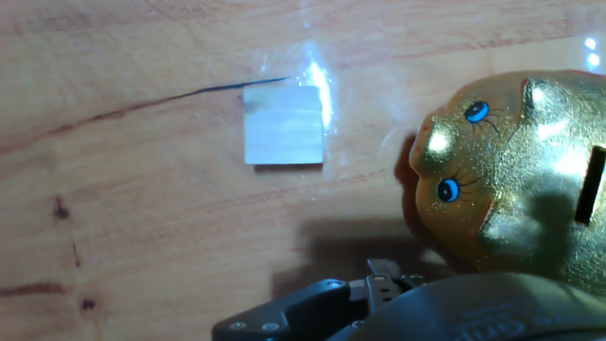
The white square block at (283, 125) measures 0.049 meters across.
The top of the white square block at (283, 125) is 0.049 meters above the tabletop.
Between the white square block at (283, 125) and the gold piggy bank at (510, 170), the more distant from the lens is the white square block.
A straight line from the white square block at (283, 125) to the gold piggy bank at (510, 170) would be 0.132 meters long.
